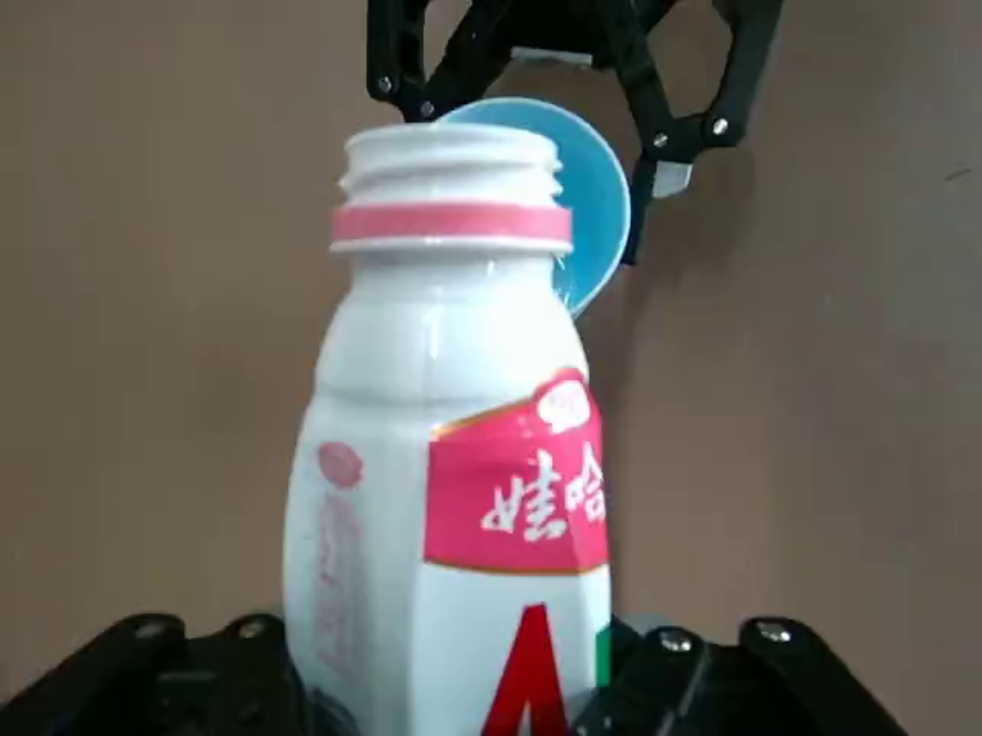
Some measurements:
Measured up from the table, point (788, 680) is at 156 mm.
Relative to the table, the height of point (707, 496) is 0 mm.
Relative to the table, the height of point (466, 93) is 65 mm.
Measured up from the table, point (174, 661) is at 155 mm.
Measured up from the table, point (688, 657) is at 149 mm.
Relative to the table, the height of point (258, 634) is 149 mm.
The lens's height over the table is 253 mm.
